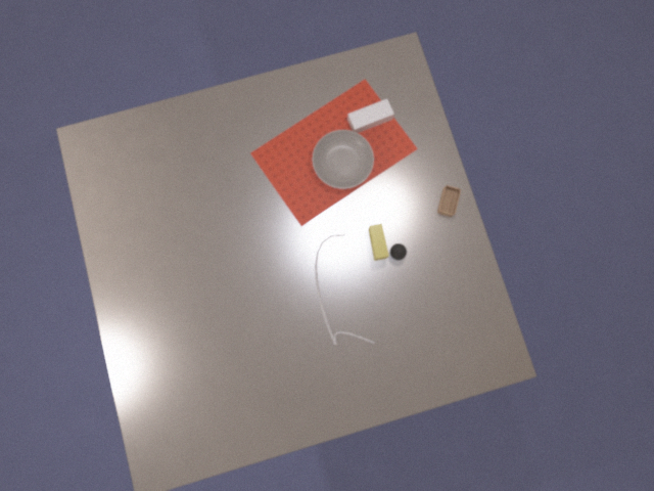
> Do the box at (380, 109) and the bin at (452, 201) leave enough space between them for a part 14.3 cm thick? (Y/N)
Y.
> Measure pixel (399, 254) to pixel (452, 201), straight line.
About 19.5 cm.
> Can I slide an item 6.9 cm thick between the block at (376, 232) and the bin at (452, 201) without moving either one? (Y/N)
Y.
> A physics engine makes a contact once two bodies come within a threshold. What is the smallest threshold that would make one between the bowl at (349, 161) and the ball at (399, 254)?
About 16.4 cm.
